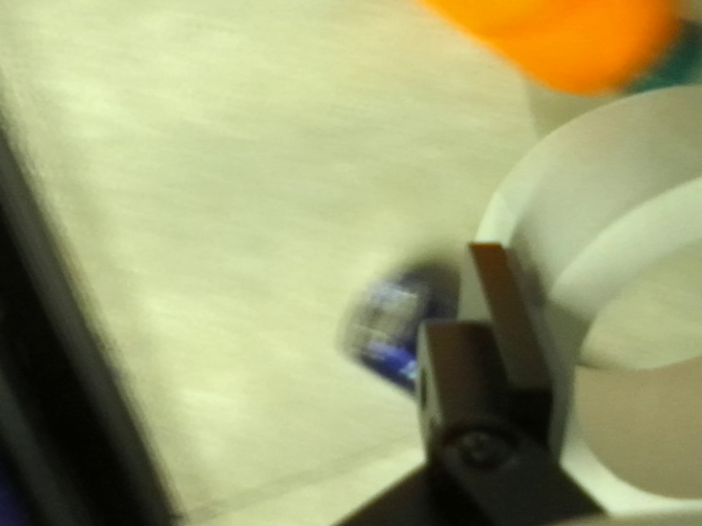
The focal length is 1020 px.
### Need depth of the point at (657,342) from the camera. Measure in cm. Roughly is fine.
I'd estimate 27 cm.

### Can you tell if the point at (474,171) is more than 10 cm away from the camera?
yes

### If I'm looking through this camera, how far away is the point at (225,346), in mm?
It's 247 mm away.

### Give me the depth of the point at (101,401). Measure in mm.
That's 247 mm.

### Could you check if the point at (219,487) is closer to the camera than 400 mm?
yes

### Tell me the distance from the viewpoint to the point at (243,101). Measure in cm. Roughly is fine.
The camera is 22 cm from the point at (243,101).

